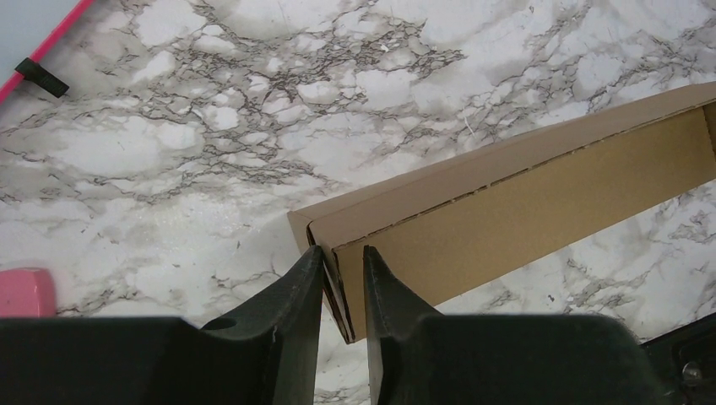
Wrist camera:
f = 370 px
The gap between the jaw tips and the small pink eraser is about 28.8 cm.
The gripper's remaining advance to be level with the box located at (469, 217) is 3.5 cm.
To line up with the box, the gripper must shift right.
